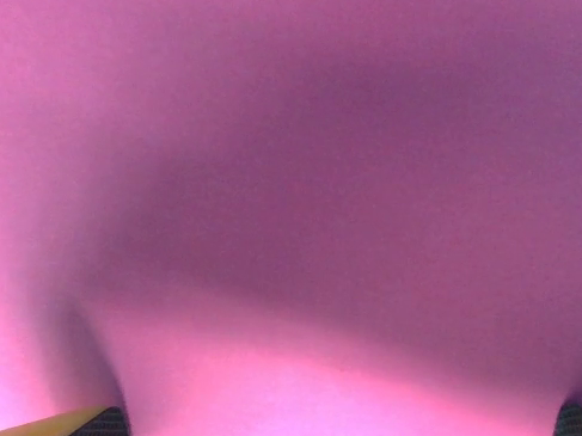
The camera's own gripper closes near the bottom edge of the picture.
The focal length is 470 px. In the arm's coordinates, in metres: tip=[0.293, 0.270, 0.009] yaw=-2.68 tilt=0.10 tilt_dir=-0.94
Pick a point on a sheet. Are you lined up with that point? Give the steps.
Sheet: at (336, 202)
Spot straight below the gripper: (343, 425)
Gap right in the picture ≈ -0.001 m
Gap up in the picture ≈ 0.047 m
Picture right, in the arm's axes = (cos(yaw), sin(yaw)) = (cos(-2.68), sin(-2.68)) = (-0.895, -0.445)
Picture up, in the arm's axes = (-sin(yaw), cos(yaw)) = (0.445, -0.895)
Move = gap right · picture right + gap up · picture up = -0.001 · (-0.895, -0.445) + 0.047 · (0.445, -0.895) = (0.022, -0.042) m
New position = tip + move = (0.293, 0.270) + (0.022, -0.042) = (0.315, 0.228) m
Length of the move = √(0.022² + (-0.042)²) = 0.047 m
Lined up (within 0.02 m)? 0.047 ≥ 0.02, so no
